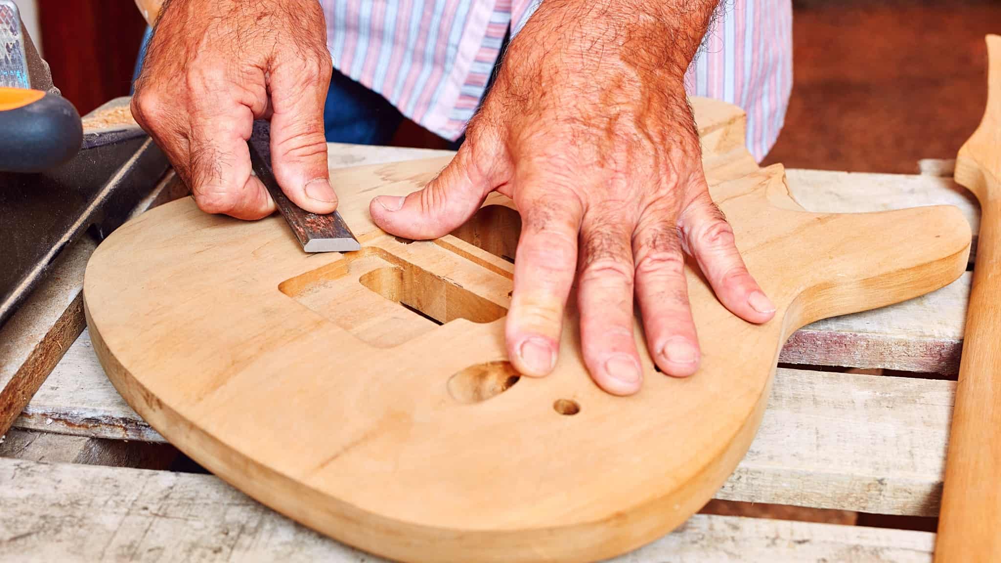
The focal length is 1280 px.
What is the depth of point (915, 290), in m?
0.691
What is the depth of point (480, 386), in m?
0.576
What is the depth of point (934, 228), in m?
0.708
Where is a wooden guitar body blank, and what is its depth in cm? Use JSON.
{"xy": [439, 382], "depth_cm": 56.2}
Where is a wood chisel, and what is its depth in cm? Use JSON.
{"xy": [293, 213], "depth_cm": 68.2}
